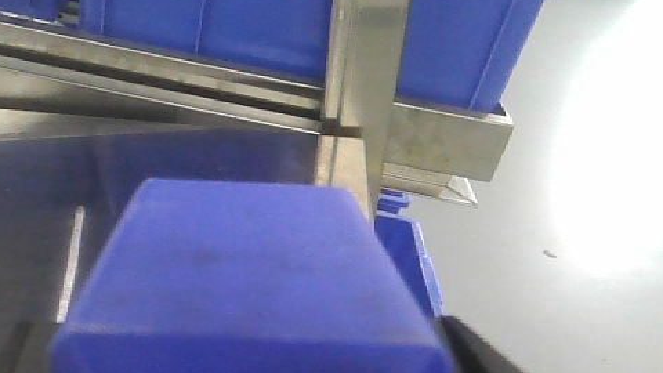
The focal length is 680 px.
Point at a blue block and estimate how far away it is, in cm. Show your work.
Position in the image: (250, 361)
Endpoints: (53, 356), (446, 356)
Span in pixels = 446 - 53 = 393 px
True span ~ 4.2 cm
Distance = focal length * true span / span in pixels = 680 * 4.2 / 393 = 7.3 cm
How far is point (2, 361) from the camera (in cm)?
10.0
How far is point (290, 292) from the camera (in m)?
0.085
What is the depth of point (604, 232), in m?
1.920
